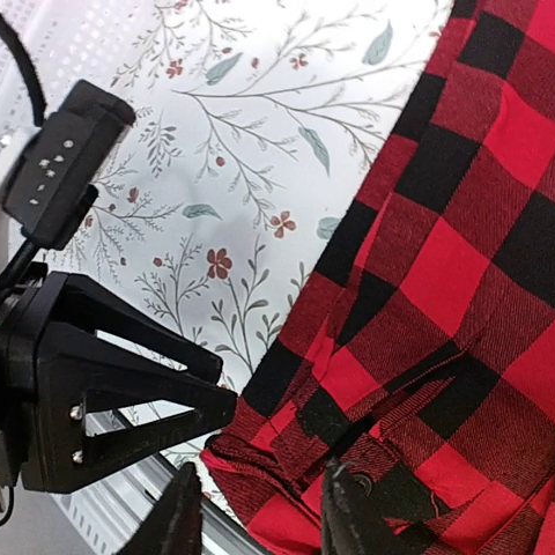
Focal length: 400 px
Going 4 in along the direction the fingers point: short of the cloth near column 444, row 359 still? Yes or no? No.
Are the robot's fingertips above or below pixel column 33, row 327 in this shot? Below.
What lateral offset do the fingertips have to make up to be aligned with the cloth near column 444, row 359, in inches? Right by 3.1 in.
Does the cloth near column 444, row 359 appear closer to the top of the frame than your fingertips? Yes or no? Yes.
